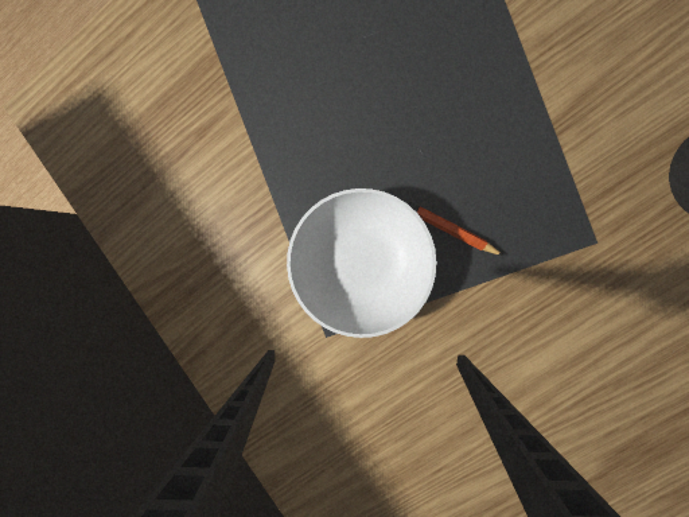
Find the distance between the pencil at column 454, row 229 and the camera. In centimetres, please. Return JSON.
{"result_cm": 24}
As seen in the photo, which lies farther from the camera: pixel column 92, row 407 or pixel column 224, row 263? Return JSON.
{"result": "pixel column 92, row 407"}
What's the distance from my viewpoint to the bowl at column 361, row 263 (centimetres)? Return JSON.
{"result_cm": 26}
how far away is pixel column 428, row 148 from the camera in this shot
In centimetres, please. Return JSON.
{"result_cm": 25}
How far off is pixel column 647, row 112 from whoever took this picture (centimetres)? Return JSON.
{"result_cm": 23}
